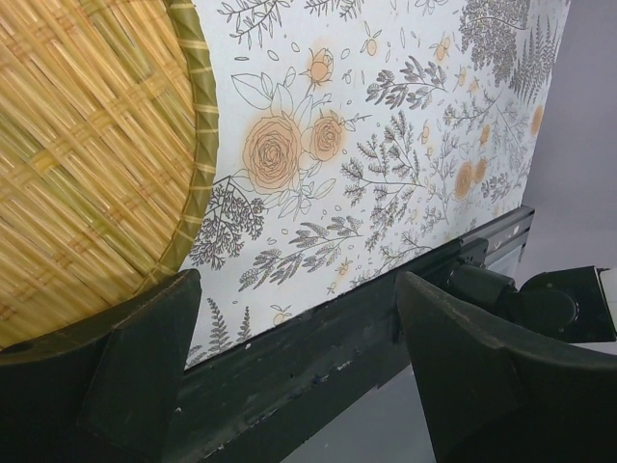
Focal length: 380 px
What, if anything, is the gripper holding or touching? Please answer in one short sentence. The gripper does not appear to be holding anything.
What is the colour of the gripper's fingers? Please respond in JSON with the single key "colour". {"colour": "black"}
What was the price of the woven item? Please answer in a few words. The photo cannot show that.
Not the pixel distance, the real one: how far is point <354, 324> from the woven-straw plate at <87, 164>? 0.236 m
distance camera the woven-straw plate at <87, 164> 0.127 m
